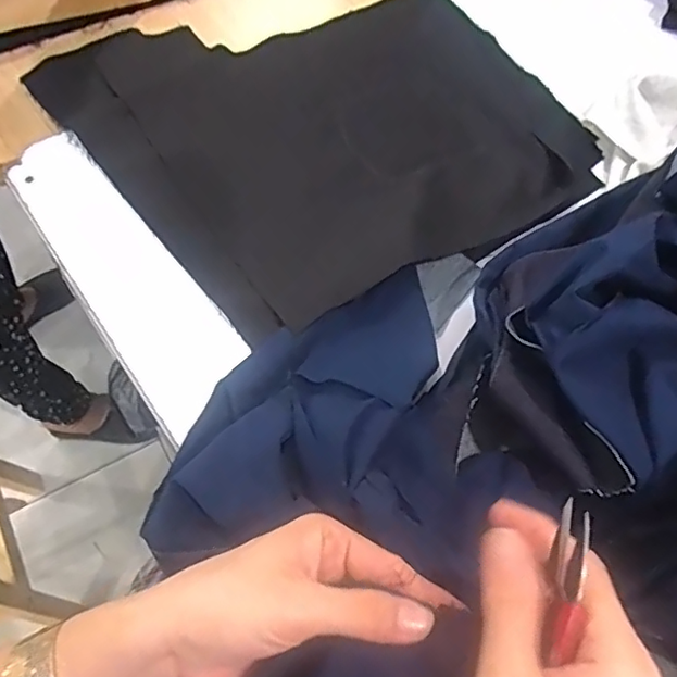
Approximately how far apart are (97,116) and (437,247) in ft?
1.152

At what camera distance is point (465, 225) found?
1.880 feet

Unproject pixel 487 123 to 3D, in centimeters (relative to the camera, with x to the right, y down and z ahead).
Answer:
(15.0, -21.5, 62.4)

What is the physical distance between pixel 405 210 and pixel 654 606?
1.226 feet

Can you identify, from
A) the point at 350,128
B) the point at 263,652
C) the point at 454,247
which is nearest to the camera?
the point at 263,652

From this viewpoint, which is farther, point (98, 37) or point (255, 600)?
point (98, 37)

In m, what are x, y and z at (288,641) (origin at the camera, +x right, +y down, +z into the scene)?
(-0.019, 0.119, 0.243)

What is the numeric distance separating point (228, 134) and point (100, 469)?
2.675 feet

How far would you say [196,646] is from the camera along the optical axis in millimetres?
247

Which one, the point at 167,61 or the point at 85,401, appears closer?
the point at 167,61

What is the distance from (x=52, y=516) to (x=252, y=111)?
0.900 meters

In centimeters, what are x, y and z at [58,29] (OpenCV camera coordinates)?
(-30.3, -33.5, 69.7)

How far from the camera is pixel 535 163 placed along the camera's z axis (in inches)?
23.90

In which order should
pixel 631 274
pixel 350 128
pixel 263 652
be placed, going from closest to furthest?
pixel 263 652 < pixel 631 274 < pixel 350 128

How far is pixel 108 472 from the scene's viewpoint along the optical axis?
121.3cm

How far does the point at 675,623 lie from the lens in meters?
0.357

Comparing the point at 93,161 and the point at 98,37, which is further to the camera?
the point at 98,37

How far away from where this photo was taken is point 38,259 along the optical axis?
1354 mm

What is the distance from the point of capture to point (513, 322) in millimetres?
431

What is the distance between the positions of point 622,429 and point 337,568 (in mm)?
215

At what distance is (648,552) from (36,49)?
0.746 meters

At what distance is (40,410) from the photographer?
110.4 centimetres

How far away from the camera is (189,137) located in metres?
0.624
